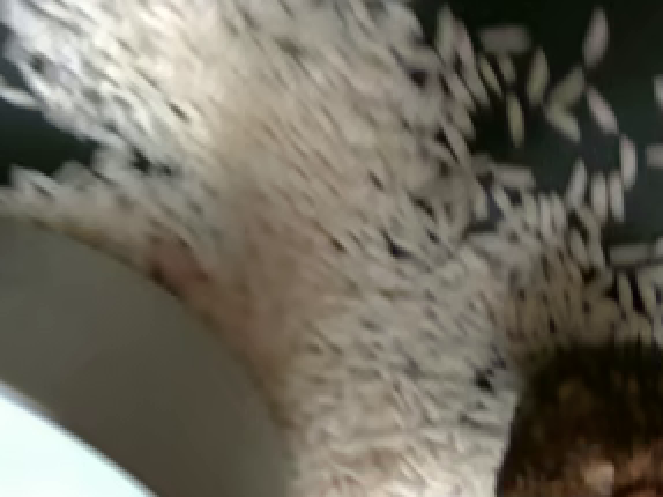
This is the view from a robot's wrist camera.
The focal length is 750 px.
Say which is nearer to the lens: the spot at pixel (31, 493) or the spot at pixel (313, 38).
the spot at pixel (313, 38)

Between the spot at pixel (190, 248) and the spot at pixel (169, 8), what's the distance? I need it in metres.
approx. 0.039 metres

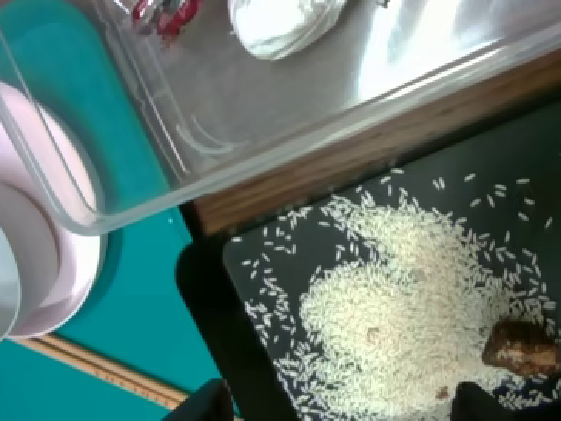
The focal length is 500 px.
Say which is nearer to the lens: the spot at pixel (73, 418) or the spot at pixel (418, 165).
the spot at pixel (418, 165)

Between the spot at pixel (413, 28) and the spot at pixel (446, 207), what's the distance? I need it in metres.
approx. 0.100 metres

